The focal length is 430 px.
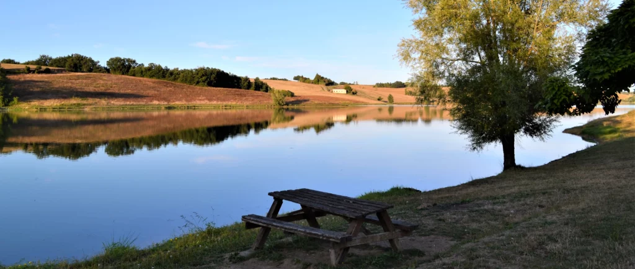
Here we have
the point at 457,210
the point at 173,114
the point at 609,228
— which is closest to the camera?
the point at 609,228

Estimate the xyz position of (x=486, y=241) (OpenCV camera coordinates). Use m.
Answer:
(2.47, 1.56, 6.32)

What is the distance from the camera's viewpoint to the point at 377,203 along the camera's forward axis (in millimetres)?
6500

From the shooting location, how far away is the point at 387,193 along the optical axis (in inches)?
532

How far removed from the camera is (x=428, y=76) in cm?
1856

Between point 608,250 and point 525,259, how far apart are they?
1.00 meters

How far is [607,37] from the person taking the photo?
901 cm

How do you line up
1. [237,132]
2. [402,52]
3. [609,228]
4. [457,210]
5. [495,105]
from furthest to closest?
1. [237,132]
2. [402,52]
3. [495,105]
4. [457,210]
5. [609,228]

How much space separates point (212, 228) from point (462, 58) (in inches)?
505

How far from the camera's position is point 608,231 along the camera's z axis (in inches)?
242

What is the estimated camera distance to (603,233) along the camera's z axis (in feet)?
19.9

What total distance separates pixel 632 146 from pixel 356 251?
17.8 meters

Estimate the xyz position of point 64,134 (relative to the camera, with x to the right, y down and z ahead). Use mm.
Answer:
(-19765, 0, 33844)

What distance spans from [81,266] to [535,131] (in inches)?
640

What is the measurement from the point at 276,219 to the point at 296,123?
4331cm

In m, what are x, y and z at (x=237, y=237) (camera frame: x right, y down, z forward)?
(-1.54, 1.96, 8.27)

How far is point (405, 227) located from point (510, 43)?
12.5 metres

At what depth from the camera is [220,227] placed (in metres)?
10.1

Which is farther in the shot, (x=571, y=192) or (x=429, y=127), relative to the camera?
(x=429, y=127)

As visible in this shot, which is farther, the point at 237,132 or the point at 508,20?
the point at 237,132

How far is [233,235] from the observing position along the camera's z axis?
27.9ft

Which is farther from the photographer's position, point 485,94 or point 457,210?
point 485,94

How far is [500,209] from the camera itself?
8.99 m
